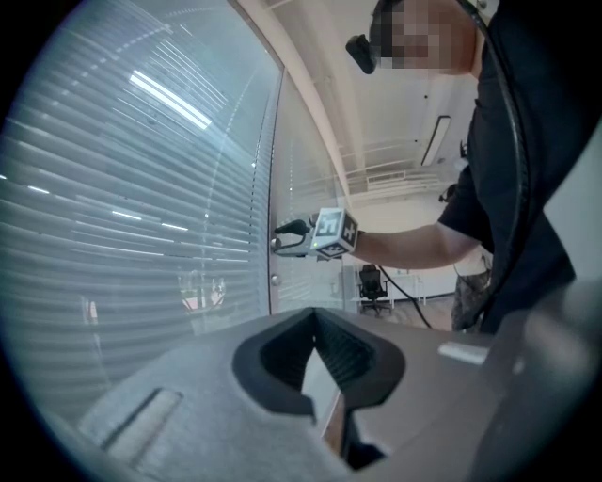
In terms of distance to the camera, between the spot at (261, 205) and the spot at (392, 205) the larger belongs to the spot at (392, 205).
The camera depth at the spot at (325, 108) is 1.723 meters.
Of the spot at (215, 215) and the spot at (173, 241), the one nearer the lens is the spot at (173, 241).
Going straight from the spot at (261, 205) to the spot at (173, 241) covers 0.232 meters.
Relative to the camera, the spot at (371, 184) sits at a depth of 2.835 meters.
distance from the spot at (371, 184) to the spot at (261, 144) is roughly 3.060 meters
The spot at (261, 144) lies at roughly 0.390 meters from the camera.
